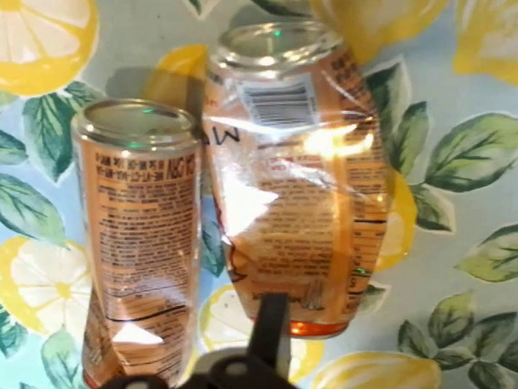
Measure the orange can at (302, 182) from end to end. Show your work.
True size ≈ 14.9 cm
Edges: (275, 17), (328, 336)
Size in the image = √((328 - 275)² + (336 - 17)²) = 323 px
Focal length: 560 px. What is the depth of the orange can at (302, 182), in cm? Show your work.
Distance from the camera = focal length · true size / size in the image = 560 · 14.9 / 323 = 25.8 cm
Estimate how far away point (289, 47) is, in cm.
21.5
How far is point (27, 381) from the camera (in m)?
0.37
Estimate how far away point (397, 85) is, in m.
0.27
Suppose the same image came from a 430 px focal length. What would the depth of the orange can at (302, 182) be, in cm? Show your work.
Distance from the camera = focal length · true size / size in the image = 430 · 14.9 / 323 = 19.8 cm
